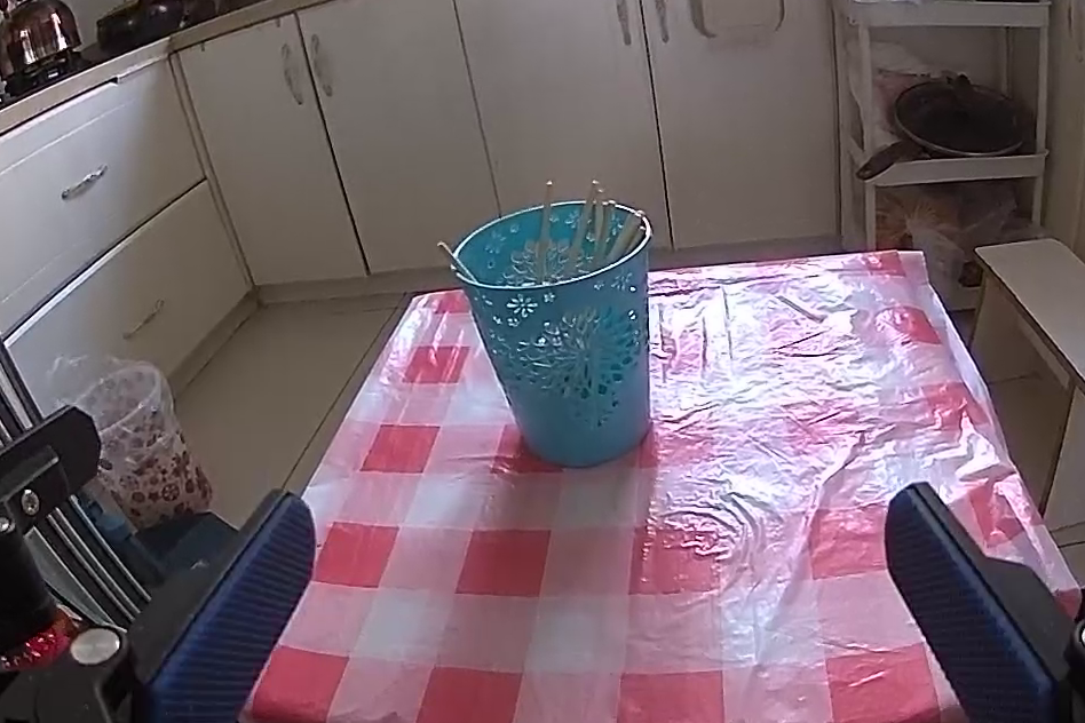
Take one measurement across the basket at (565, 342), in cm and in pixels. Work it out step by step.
True size ≈ 19.0 cm
Edges: (552, 205), (552, 462)
Size in the image = 462 − 205 = 257 px
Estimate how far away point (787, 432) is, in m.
0.498
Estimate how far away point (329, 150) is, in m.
1.509
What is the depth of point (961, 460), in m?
0.427
